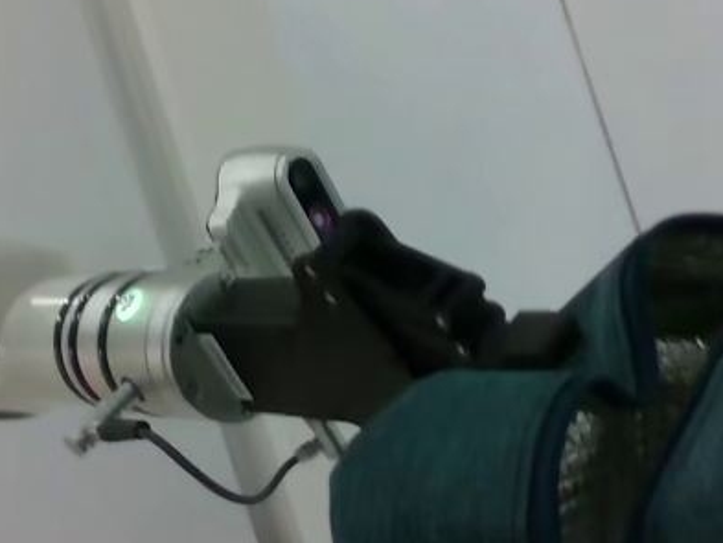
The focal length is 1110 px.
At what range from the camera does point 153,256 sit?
54.74 inches

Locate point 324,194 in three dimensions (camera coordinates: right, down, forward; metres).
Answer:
(-0.015, -0.032, 0.458)

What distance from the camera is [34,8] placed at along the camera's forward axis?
1.375 metres

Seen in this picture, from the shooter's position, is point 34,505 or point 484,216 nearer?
point 484,216

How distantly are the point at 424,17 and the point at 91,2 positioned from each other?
68.5cm

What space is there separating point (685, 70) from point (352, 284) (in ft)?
1.182

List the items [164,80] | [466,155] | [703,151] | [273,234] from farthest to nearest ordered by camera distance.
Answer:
[164,80]
[466,155]
[703,151]
[273,234]

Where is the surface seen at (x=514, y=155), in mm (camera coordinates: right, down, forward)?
(107, -81, 792)

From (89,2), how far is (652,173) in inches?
35.88

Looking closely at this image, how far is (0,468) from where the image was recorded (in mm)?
1343

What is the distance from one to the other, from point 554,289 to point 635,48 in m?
0.189

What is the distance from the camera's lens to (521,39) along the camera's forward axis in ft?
2.474

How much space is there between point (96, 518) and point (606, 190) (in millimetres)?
877

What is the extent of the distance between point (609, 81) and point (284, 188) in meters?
0.322

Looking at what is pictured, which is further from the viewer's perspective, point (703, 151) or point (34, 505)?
point (34, 505)

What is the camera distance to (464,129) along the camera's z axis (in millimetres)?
834

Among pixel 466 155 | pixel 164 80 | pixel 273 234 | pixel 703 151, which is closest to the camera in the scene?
pixel 273 234

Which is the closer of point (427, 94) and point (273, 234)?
point (273, 234)

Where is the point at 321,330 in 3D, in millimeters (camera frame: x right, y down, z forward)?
(-14, 20, 376)

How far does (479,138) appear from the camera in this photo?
0.822 m

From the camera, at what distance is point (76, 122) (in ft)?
4.521

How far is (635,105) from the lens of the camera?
0.684 meters

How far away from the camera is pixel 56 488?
1.354m
